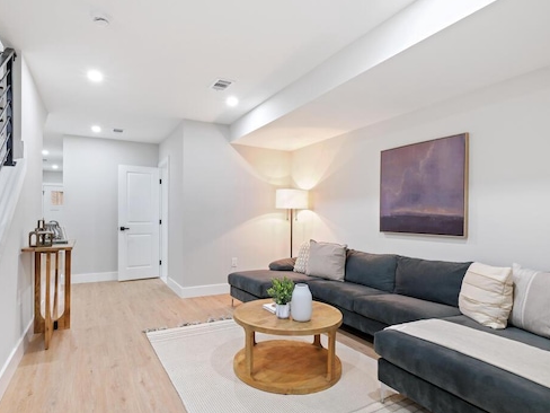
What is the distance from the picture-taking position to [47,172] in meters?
9.79

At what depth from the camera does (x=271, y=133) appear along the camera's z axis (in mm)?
4443

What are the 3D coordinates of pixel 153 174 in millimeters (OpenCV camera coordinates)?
(-2243, -587, 6041)

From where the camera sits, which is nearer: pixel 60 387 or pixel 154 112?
pixel 60 387

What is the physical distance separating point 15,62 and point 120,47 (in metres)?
0.91

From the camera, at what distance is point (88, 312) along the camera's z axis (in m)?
3.88

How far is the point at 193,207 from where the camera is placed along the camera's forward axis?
470 centimetres

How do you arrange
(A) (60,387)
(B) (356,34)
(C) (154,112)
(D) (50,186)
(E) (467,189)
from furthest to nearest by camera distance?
1. (D) (50,186)
2. (C) (154,112)
3. (E) (467,189)
4. (B) (356,34)
5. (A) (60,387)

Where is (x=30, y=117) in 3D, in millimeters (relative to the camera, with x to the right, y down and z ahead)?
(-2378, -859, 3145)

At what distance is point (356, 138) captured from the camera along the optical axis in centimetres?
431

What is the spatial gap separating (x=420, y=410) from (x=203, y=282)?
3.32m

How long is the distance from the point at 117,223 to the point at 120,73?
3.28 metres

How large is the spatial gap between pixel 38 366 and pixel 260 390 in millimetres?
1770

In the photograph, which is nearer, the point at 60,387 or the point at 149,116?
the point at 60,387

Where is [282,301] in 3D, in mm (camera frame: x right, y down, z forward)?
(48, 700, 2422)

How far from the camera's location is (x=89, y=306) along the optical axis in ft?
13.5

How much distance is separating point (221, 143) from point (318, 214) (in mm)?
1796

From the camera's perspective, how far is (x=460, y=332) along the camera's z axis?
2.08 m

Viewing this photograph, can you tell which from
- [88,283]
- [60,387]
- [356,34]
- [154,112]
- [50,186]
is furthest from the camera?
[50,186]

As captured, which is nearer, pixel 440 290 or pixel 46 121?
pixel 440 290

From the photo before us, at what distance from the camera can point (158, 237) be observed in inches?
237

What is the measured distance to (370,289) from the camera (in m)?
3.41

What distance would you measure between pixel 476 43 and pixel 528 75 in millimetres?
838
